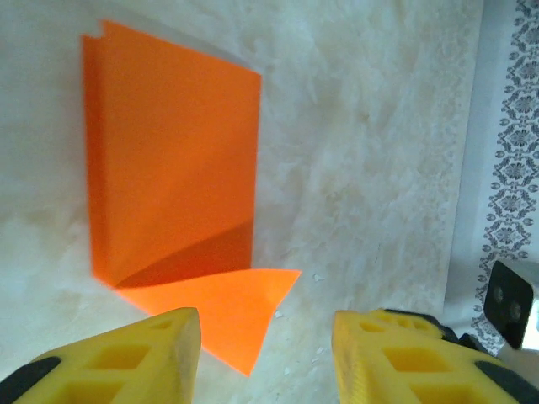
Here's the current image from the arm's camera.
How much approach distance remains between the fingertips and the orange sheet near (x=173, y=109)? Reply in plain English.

0.098 m ahead.

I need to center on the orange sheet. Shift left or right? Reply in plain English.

Pretty sure it's left.

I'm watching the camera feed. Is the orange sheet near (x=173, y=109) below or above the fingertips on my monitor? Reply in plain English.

The orange sheet near (x=173, y=109) appears above the fingertips in the image.

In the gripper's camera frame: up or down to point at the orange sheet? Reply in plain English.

Camera frame says up.

